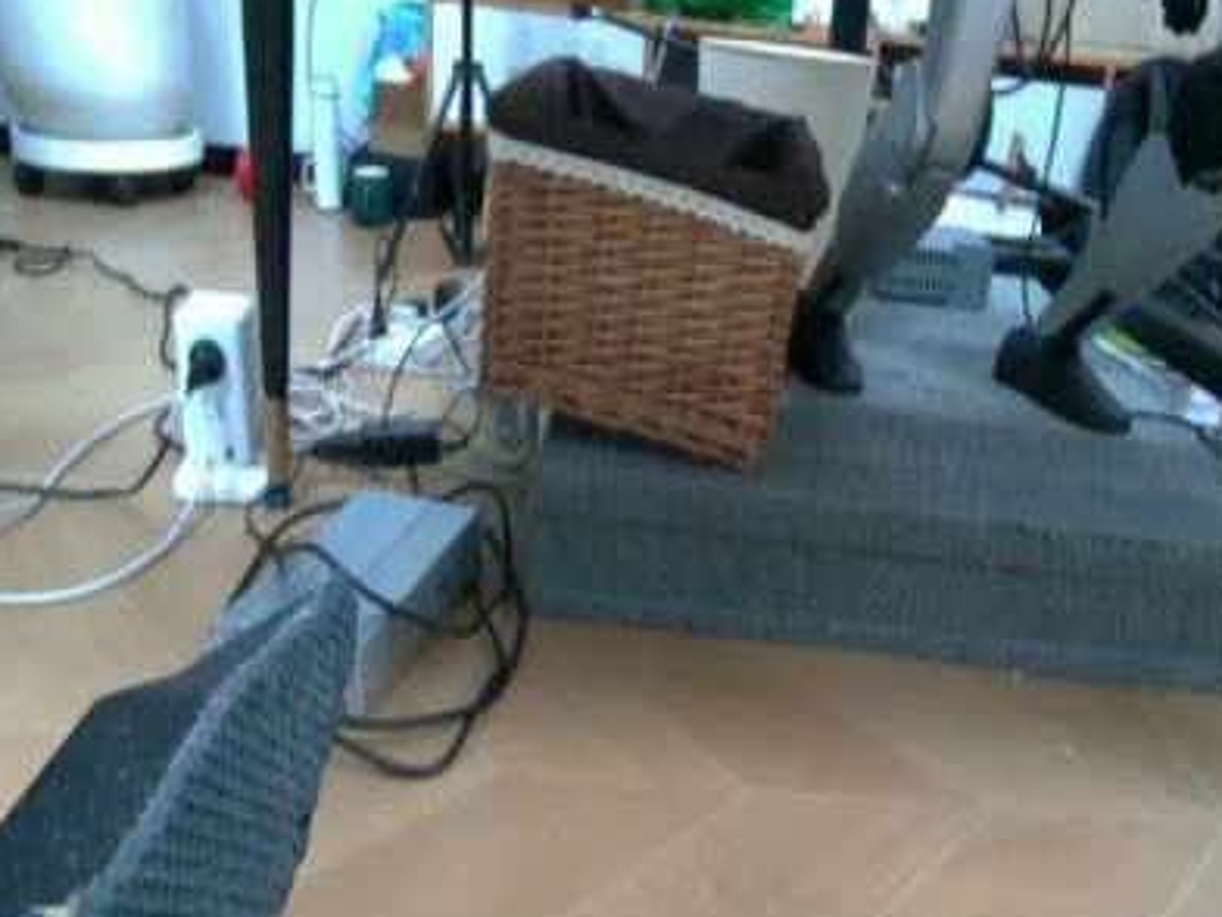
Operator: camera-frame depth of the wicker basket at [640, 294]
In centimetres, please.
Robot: 94.8
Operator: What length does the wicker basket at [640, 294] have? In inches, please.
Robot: 11.2
